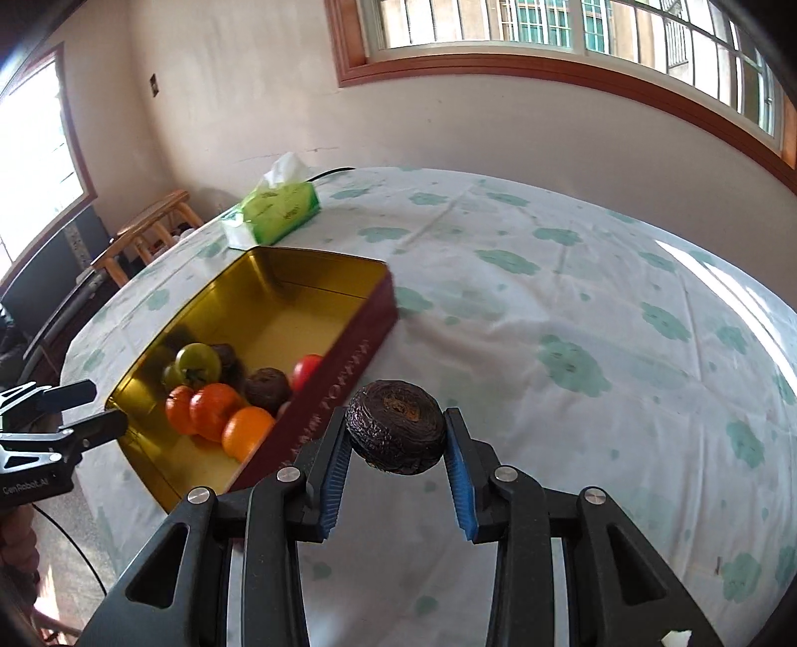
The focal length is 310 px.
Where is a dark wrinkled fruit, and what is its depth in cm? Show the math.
Pixel: (394, 421)
Opposite edges: (346, 426), (445, 429)
Apparent span = √((445 - 346)² + (429 - 426)²) = 99 px
Actual span ≈ 3.4 cm
Depth = focal length · actual span / apparent span = 310 · 3.4 / 99 = 10.6 cm
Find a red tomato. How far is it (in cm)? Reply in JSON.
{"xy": [178, 403], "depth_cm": 18.3}
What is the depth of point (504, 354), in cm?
22.3
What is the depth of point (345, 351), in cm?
19.7
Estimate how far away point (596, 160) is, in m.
0.569
